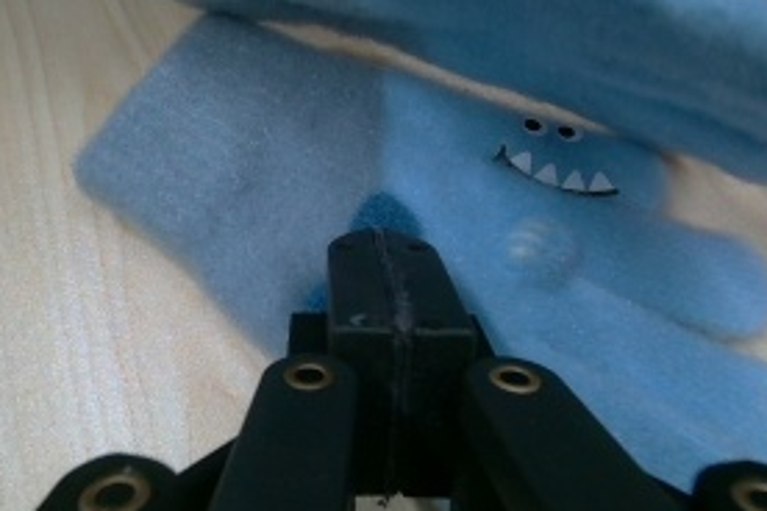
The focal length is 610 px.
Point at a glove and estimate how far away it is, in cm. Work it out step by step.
Location: (273, 143)
Opposite edges: (102, 132), (728, 338)
Apparent size = √((728 − 102)² + (338 − 132)²) = 659 px
Real size ≈ 13.7 cm
Depth = focal length × real size / apparent size = 610 × 13.7 / 659 = 12.7 cm
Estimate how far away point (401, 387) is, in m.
0.071
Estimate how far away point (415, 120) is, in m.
0.125
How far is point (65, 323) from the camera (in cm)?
12.4
